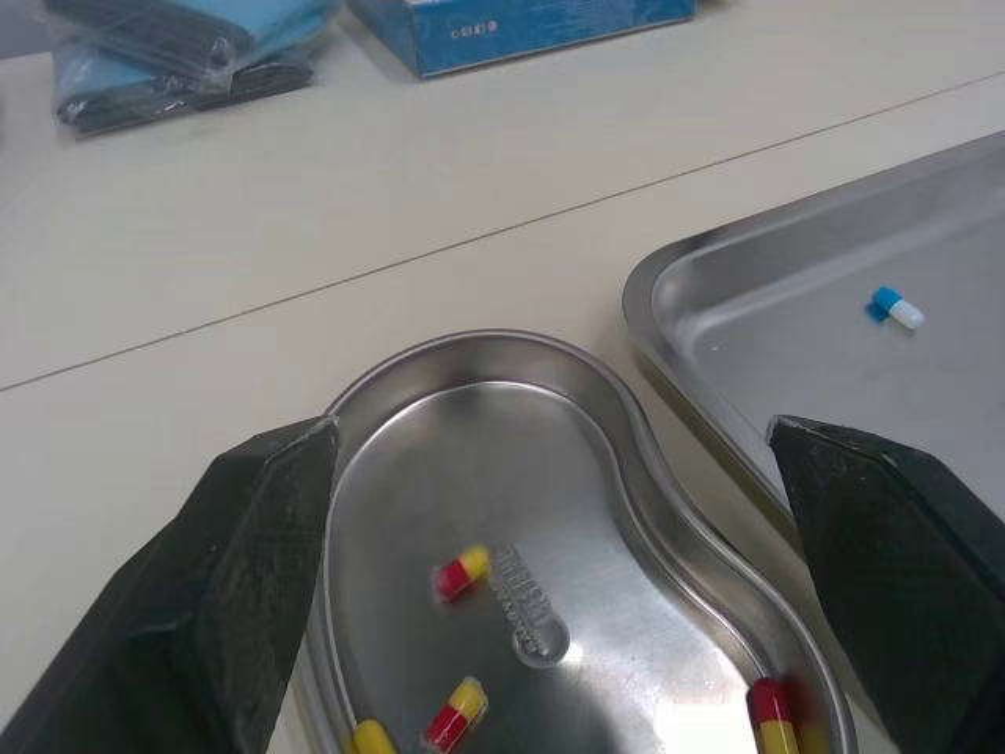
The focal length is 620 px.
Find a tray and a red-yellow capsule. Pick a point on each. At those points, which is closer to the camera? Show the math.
Tray: pixel (500, 440), depth ≈ 20.8 cm
Red-yellow capsule: pixel (465, 569), depth ≈ 18.1 cm
Compare the depths: 18.1 < 20.8
Closer to the camera: red-yellow capsule
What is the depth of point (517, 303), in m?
0.263
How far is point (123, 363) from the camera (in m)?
0.250
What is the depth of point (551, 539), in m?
0.184
